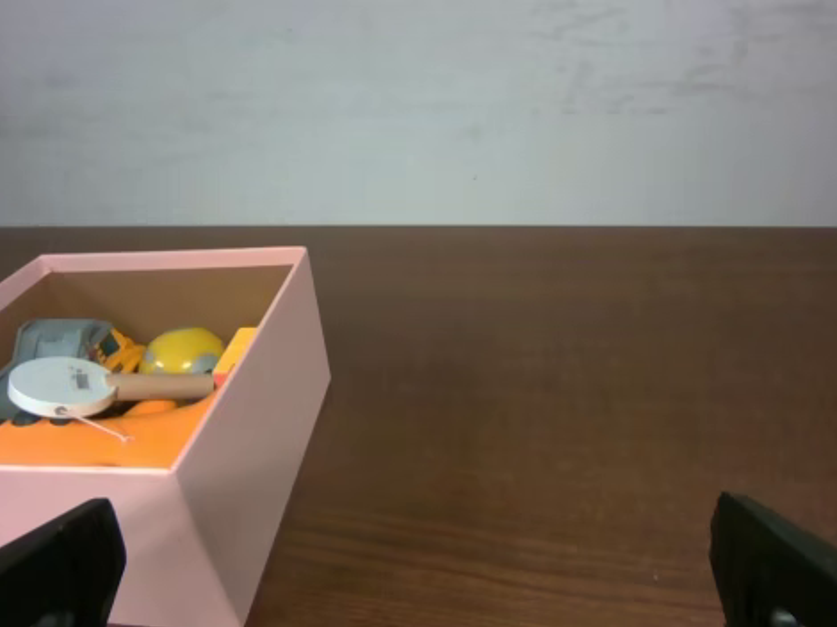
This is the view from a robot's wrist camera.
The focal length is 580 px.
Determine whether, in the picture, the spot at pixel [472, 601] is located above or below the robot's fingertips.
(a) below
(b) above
a
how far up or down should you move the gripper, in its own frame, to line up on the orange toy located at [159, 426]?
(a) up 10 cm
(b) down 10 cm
b
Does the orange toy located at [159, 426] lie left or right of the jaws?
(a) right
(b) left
b
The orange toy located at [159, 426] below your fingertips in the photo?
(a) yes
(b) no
b
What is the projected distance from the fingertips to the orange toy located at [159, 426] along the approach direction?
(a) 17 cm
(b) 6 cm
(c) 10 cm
a
